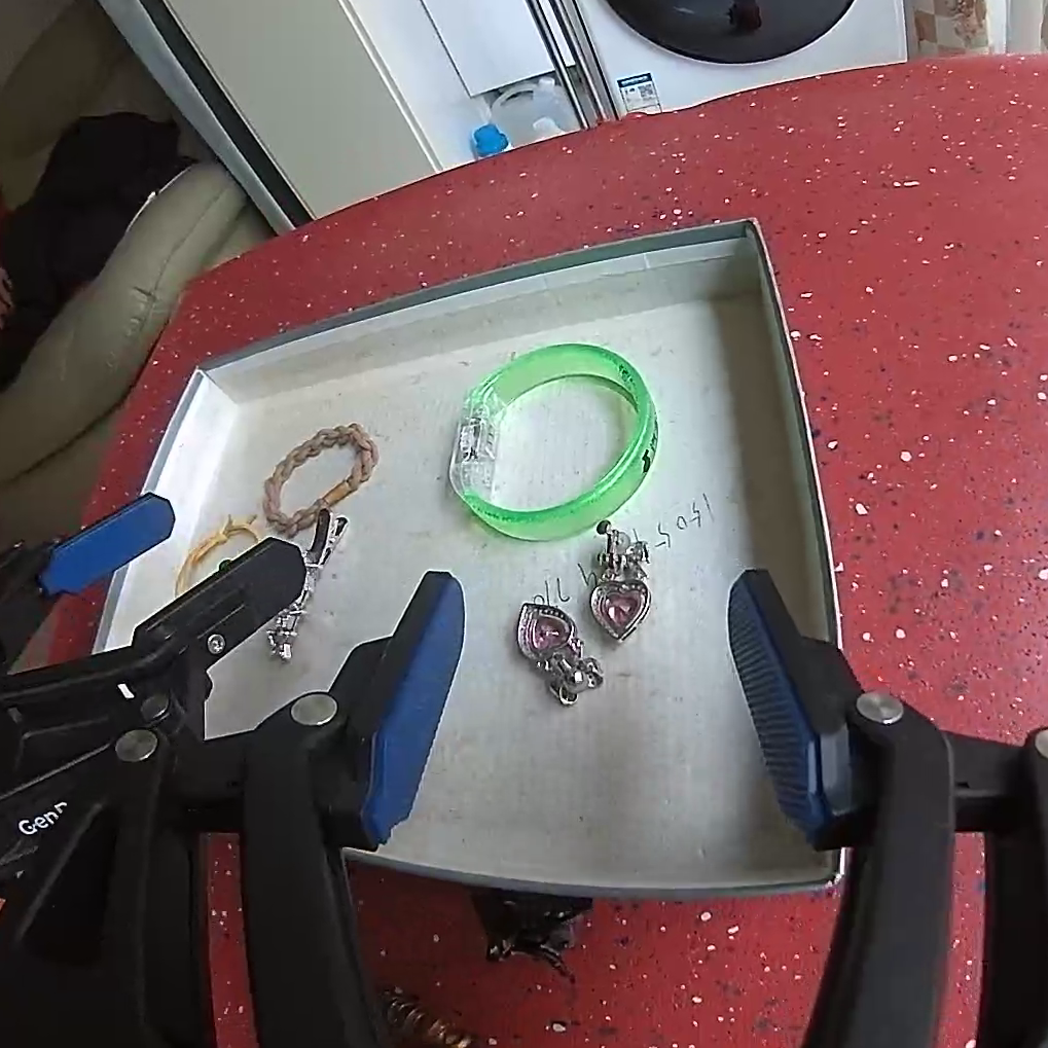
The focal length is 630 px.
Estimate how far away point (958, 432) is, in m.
0.183
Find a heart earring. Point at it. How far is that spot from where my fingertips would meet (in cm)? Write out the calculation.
Where the fingertips would meet: pixel (598, 604), depth ≈ 12.9 cm
Heart earring: pixel (618, 601), depth ≈ 18.1 cm
Ahead = object depth − fingertip depth = 18.1 − 12.9 = 5.2 cm
Right of the fingertips ≈ 0.6 cm
Down from the fingertips ≈ 1.4 cm
Distance = √(ahead² + right² + down²) = √(5.2² + 0.6² + 1.4²) = 5.4 cm
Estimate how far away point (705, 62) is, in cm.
101.4
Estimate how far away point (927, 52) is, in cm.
97.1
